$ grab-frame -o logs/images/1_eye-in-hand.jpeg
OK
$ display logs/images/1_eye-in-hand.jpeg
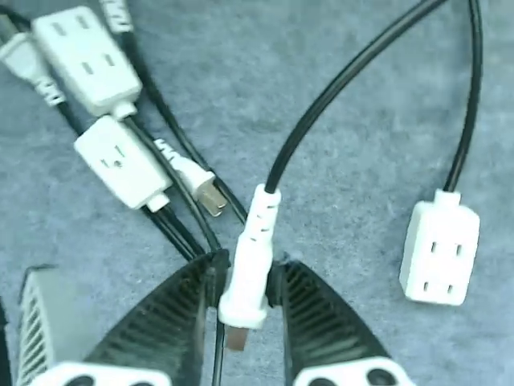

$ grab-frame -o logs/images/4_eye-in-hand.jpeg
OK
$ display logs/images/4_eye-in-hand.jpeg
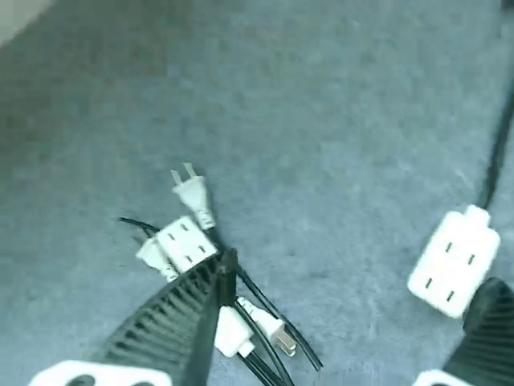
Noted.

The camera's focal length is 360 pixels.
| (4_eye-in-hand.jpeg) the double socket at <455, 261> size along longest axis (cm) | 6.5 |
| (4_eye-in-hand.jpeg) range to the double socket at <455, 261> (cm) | 21.7 |
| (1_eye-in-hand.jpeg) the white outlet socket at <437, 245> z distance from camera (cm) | 17.8 |
